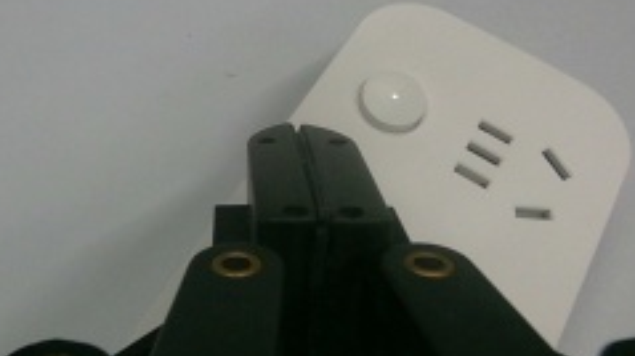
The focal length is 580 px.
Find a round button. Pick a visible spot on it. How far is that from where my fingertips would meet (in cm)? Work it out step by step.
Where the fingertips would meet: pixel (280, 177), depth ≈ 10.8 cm
Round button: pixel (394, 99), depth ≈ 12.6 cm
Forward = object depth - fingertip depth = 12.6 - 10.8 = 1.8 cm
Right of the fingertips ≈ 2.6 cm
Down from the fingertips ≈ -1.8 cm
Distance = sqrt(forward^2 + right^2 + down^2) = sqrt(1.8^2 + 2.6^2 + (-1.8)^2) = 3.6 cm
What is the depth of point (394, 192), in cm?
12.0
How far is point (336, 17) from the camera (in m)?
0.18
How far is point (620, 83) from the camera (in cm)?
17.4
